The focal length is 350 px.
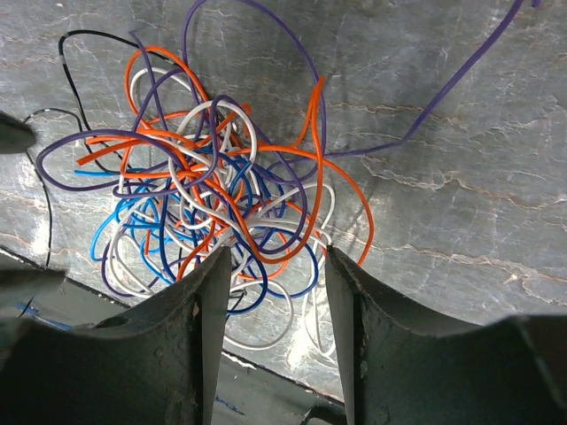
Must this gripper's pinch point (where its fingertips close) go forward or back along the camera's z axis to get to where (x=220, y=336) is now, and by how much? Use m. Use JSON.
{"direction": "back", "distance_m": 0.029}

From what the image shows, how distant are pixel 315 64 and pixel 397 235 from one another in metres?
0.09

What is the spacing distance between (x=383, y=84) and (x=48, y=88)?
183 mm

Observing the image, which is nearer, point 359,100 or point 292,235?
point 359,100

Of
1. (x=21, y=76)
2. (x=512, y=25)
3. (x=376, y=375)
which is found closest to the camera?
(x=376, y=375)

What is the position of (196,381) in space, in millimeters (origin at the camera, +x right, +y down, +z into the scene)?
(-22, 43, 88)

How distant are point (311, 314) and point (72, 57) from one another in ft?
0.66

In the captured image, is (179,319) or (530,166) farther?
(530,166)

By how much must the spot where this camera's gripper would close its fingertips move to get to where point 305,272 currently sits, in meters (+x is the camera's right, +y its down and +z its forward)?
(0.016, 0.017, 0.058)

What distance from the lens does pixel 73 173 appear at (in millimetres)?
221

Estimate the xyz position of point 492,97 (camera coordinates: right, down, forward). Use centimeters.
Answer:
(8.5, -4.7, 13.8)

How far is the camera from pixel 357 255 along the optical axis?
0.19 metres

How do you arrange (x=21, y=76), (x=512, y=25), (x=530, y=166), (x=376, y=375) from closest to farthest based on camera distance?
1. (x=376, y=375)
2. (x=512, y=25)
3. (x=530, y=166)
4. (x=21, y=76)

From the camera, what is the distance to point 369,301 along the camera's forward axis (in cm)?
8.7

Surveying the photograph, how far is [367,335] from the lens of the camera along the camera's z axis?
0.08 metres

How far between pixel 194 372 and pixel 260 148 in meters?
0.10

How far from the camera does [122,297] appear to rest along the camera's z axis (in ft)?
0.88

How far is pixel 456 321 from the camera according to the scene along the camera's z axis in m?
0.07

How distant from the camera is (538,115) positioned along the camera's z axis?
137 mm

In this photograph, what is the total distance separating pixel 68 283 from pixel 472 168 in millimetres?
298

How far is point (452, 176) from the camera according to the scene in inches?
6.20

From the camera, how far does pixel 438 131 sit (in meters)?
0.15

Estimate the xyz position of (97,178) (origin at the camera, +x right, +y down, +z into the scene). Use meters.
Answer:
(-0.116, -0.022, 0.217)

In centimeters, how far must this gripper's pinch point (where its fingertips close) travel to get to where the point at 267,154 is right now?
5.5

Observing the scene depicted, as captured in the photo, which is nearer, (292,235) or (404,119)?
(404,119)

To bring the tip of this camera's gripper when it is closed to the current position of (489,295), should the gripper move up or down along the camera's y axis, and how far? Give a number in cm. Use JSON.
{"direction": "down", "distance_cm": 2.5}

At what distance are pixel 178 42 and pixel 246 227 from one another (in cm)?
9.4
